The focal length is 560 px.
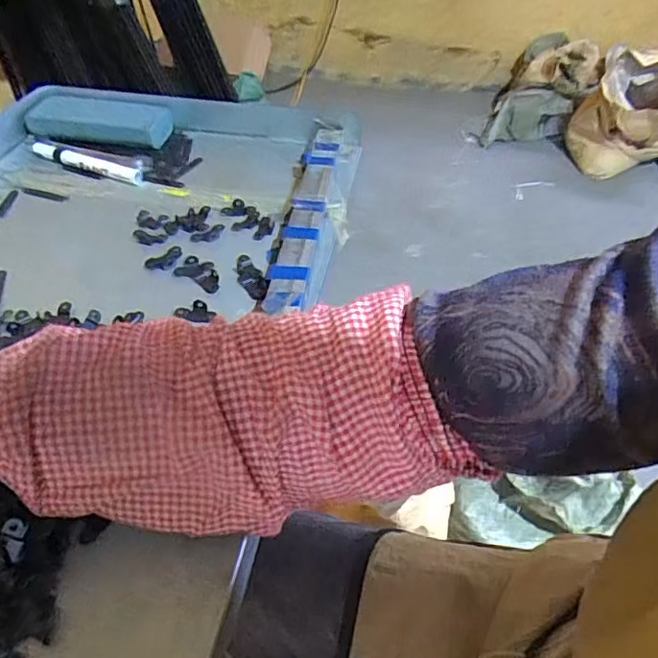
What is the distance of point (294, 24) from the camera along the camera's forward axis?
2369mm

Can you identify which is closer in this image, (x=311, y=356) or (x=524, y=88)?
(x=311, y=356)

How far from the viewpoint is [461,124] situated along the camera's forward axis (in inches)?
93.85

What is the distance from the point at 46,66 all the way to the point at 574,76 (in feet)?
6.24

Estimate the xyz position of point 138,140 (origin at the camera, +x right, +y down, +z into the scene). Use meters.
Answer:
(-0.216, -0.214, 0.635)

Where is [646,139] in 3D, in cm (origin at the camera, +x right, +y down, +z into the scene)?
(118.8, -71.0, 209.8)

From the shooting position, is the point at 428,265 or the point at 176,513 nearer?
the point at 176,513

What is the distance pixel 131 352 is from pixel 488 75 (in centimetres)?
267.6

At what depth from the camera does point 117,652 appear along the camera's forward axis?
0.28m

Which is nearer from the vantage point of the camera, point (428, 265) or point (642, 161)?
point (428, 265)

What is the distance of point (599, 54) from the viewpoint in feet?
7.42

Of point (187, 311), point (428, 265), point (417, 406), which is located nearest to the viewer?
point (417, 406)

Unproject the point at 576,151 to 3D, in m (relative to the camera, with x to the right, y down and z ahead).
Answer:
(0.944, -0.677, 2.131)

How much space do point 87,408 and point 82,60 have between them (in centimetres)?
137.9

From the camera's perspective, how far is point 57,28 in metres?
1.29

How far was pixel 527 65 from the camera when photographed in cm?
238.0

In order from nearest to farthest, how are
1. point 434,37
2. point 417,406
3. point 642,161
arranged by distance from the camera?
point 417,406, point 642,161, point 434,37

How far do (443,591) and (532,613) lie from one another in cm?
7.3

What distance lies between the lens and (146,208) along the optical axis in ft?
1.83

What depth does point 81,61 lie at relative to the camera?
137.2cm

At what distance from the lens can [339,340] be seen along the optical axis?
29.1 centimetres

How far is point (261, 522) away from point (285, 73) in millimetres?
2630

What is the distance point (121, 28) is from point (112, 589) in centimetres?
142.4
